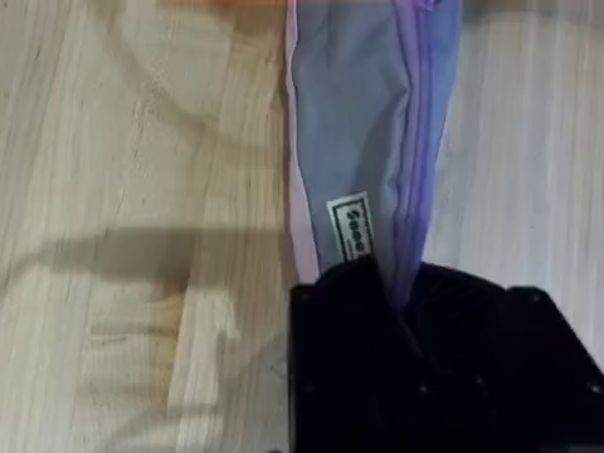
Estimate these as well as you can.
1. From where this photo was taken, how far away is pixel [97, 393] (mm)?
234 millimeters, roughly.
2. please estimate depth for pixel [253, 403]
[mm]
About 248 millimeters from the camera.
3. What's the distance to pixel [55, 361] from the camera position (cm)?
23.1 centimeters.
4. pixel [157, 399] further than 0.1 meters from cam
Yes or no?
yes
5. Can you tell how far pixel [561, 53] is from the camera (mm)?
Somewhere near 311 millimeters.
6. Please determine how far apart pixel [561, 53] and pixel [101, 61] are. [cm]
That's roughly 28.9 centimeters.
